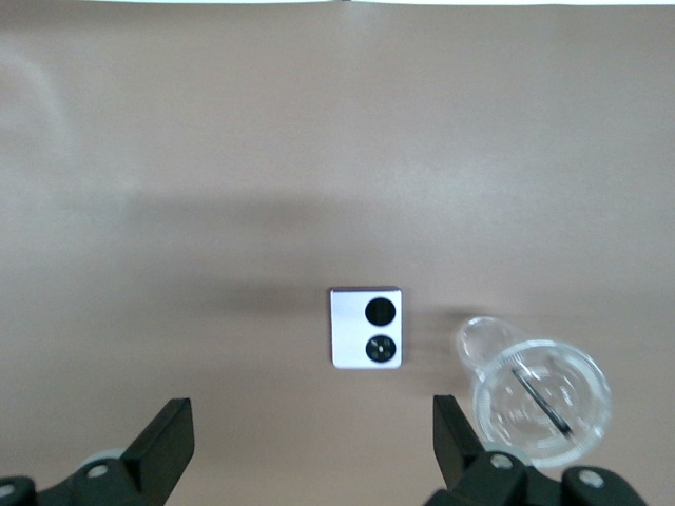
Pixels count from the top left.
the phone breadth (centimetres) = 7.6
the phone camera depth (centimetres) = 43.4
